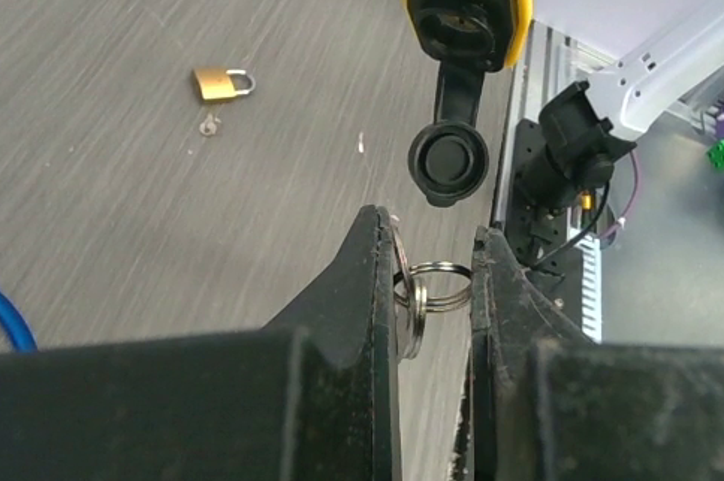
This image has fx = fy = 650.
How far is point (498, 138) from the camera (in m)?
0.76
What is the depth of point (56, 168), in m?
0.51
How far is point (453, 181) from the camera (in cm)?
17.1
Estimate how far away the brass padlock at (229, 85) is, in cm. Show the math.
Physical size ≈ 5.7 cm
Endpoints: (196, 85), (255, 85)
Size in pixels = 255 - 196 = 59 px
Depth = focal length × physical size / size in pixels = 650 × 5.7 / 59 = 62.8 cm
